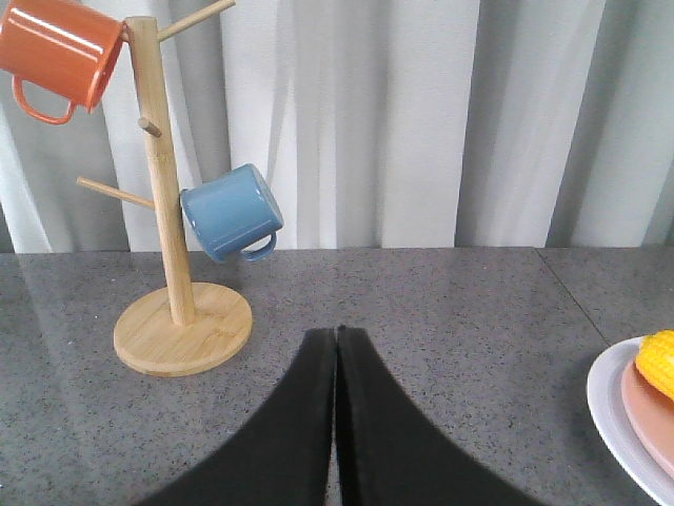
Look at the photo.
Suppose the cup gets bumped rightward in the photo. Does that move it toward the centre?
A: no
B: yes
B
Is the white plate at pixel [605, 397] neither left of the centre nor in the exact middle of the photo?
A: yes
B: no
A
